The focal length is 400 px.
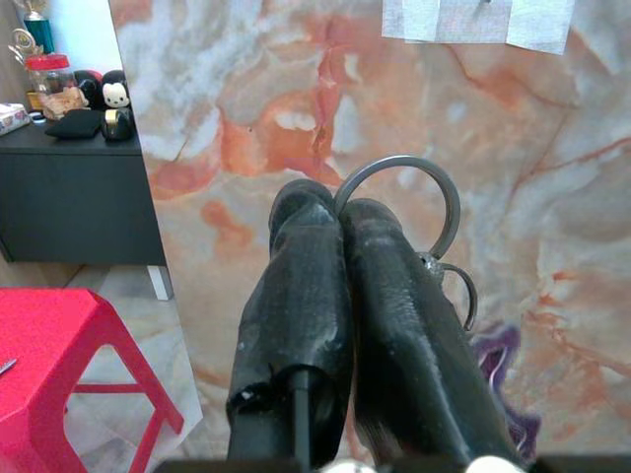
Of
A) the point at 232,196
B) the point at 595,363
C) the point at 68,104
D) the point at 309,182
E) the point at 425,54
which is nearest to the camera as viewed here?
the point at 309,182

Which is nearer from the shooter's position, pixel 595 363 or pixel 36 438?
pixel 595 363

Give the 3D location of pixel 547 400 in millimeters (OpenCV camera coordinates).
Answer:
(215, 155, 366)

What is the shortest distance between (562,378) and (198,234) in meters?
0.34

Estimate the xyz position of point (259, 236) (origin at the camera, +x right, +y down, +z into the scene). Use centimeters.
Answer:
(-3.9, 0.3, 28.4)

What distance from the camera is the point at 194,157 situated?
257 millimetres

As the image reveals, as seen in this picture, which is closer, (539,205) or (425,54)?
(425,54)

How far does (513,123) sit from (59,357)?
2.106 feet

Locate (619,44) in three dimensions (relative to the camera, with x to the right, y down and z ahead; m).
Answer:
(0.171, -0.105, 0.224)

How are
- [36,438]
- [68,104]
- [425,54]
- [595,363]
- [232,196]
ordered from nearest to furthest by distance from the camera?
[425,54] < [232,196] < [595,363] < [36,438] < [68,104]

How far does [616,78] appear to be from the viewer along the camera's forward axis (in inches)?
9.14

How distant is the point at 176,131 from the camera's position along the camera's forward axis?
0.818ft

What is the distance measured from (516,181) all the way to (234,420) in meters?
0.26

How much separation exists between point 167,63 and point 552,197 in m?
0.26

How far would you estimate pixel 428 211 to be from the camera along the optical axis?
272 mm

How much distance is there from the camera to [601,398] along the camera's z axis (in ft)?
1.20

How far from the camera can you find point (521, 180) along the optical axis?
10.35 inches

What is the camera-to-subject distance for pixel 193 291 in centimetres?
30.9

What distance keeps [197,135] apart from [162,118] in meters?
0.02

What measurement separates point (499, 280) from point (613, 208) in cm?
8.9

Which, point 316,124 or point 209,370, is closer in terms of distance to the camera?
point 316,124

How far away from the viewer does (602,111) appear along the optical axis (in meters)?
0.24

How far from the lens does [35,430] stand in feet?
1.73
